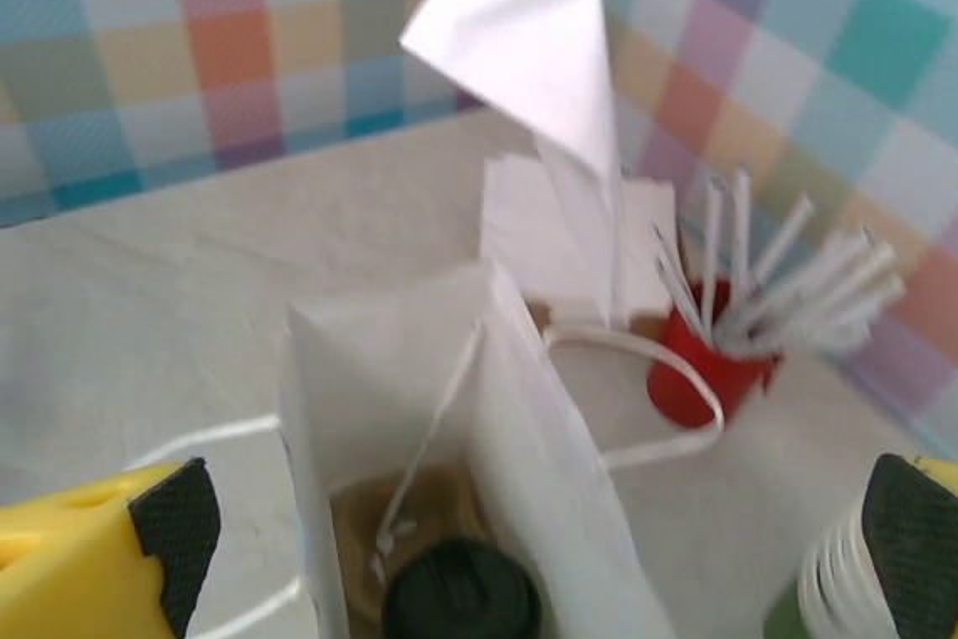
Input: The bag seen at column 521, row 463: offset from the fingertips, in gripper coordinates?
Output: 7 mm left, 213 mm down and 224 mm forward
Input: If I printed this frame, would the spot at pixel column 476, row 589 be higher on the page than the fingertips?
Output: no
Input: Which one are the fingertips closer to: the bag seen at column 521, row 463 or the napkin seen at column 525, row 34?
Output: the napkin
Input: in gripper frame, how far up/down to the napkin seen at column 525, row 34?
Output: 32 mm up
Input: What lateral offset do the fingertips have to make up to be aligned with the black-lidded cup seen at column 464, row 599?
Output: 38 mm left
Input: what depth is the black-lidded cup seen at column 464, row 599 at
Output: 358 mm
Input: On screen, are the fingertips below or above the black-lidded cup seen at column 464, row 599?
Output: above
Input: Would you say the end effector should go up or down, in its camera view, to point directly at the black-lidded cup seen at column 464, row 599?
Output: down
